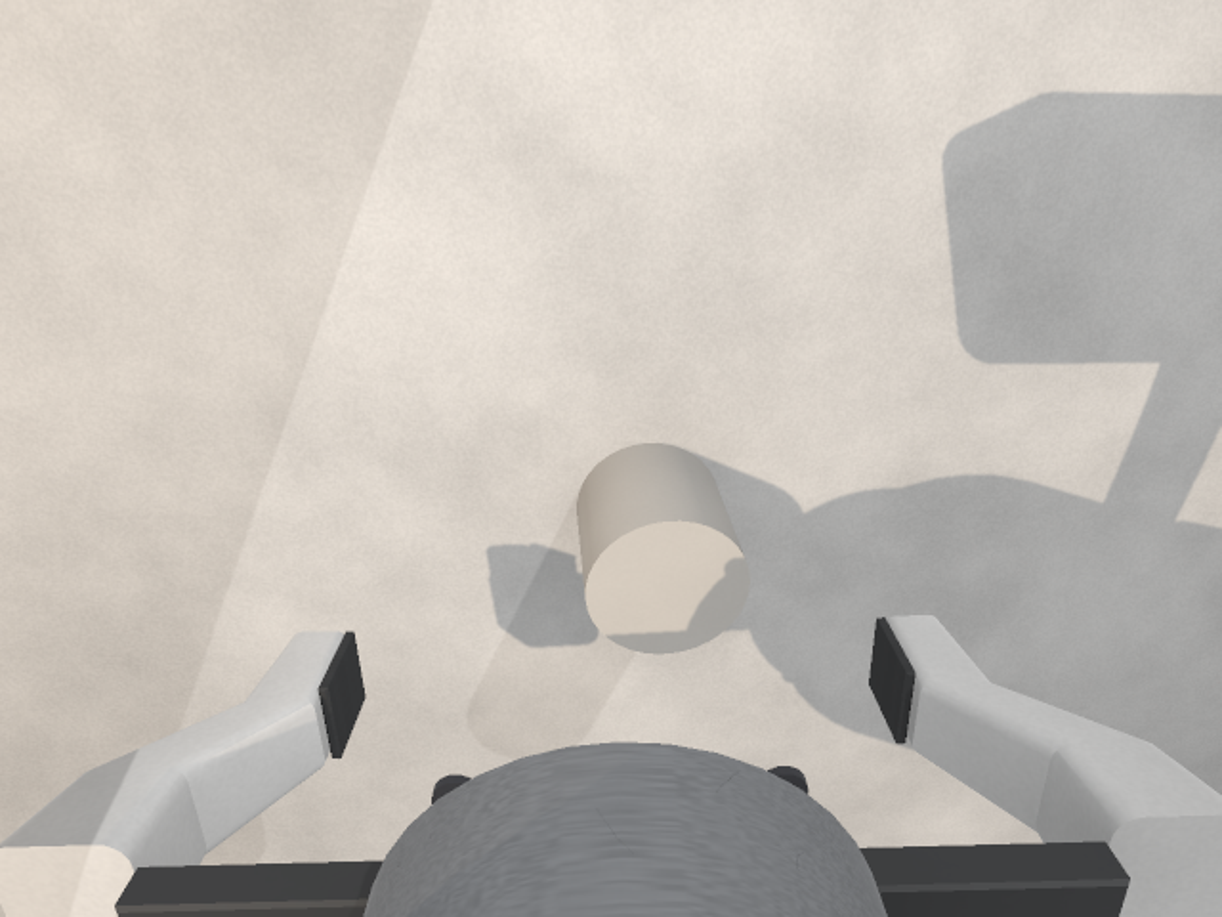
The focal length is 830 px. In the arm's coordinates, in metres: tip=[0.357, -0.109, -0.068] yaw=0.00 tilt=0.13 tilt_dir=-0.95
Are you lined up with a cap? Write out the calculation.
Cap: at (659, 551)
Going straight down, the gripper lands at: (606, 586)
Gap right in the image ≈ 0.011 m
Gap up in the image ≈ 0.007 m
Image right, in the arm's axes = (cos(yaw), sin(yaw)) = (cos(0.00), sin(0.00)) = (1.000, 0.000)
Image up, in the arm's axes = (-sin(yaw), cos(yaw)) = (0.000, 1.000)
Move = gap right × image right + gap up × image up = 0.011 × (1.000, 0.000) + 0.007 × (0.000, 1.000) = (0.011, 0.007) m
Goal = tip + move = (0.357, -0.109) + (0.011, 0.007) = (0.368, -0.102) m
Distance to move = √(0.011² + 0.007²) = 0.013 m
Lined up (within 0.02 m)? 0.013 < 0.02, so yes
